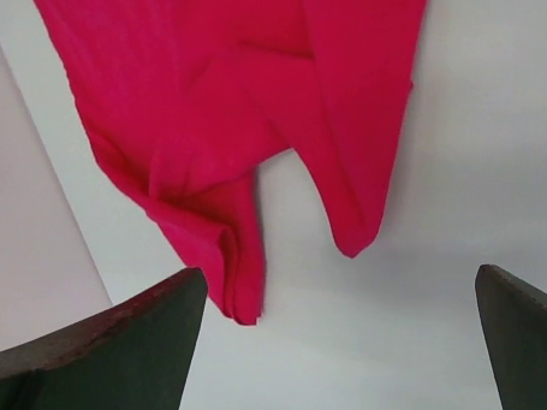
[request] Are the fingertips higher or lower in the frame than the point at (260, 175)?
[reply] Lower
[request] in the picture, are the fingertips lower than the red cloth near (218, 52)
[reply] Yes
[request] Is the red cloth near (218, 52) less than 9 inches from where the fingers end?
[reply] Yes
